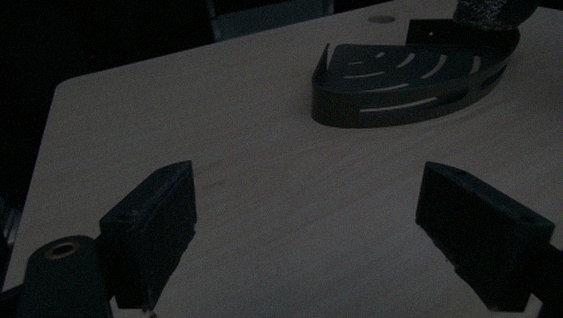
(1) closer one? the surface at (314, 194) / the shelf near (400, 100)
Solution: surface at (314, 194)
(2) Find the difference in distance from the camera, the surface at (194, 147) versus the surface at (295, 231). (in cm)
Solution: 8.2
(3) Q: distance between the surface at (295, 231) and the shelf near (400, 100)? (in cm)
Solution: 16.9
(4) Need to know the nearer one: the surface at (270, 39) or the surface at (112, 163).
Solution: surface at (112, 163)
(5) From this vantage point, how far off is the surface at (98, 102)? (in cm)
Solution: 37.8
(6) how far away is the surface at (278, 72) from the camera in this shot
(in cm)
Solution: 39.9
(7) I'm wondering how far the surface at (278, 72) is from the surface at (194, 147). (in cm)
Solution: 17.4
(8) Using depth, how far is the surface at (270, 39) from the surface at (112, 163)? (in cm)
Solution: 33.1
